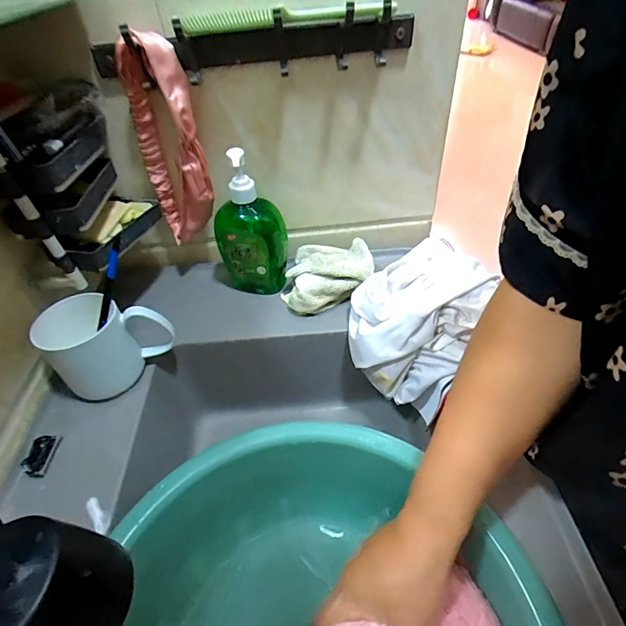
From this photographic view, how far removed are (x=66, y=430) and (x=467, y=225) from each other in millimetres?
583

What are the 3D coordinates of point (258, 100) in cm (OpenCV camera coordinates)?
(-6.2, -23.9, 45.0)

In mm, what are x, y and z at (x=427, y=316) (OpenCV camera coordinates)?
(128, 3, 446)

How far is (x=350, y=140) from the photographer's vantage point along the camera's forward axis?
51.7 cm

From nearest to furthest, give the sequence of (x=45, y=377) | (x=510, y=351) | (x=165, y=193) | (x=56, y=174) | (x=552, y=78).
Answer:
(x=552, y=78) → (x=510, y=351) → (x=56, y=174) → (x=45, y=377) → (x=165, y=193)

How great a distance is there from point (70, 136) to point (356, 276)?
34.1 cm

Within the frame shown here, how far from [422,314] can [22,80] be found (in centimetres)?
47.8

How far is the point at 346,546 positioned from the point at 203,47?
0.55 metres

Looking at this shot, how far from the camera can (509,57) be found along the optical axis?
18.42 inches

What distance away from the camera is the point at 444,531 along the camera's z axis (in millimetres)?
280

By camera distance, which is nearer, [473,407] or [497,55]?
[473,407]

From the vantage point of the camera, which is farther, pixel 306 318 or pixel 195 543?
pixel 306 318

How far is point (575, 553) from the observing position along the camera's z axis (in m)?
0.32

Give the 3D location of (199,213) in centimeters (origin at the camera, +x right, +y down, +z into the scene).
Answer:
(-14.7, -12.8, 51.8)

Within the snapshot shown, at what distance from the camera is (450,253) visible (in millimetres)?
543

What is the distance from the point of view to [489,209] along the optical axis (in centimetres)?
58.7

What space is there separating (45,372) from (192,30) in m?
0.40

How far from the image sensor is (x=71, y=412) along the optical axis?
43.4cm

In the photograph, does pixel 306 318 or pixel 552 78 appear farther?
pixel 306 318

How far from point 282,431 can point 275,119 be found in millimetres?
358

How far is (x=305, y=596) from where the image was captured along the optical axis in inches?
16.39

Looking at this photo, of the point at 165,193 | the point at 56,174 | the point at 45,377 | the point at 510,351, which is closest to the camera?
the point at 510,351

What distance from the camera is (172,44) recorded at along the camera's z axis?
416mm
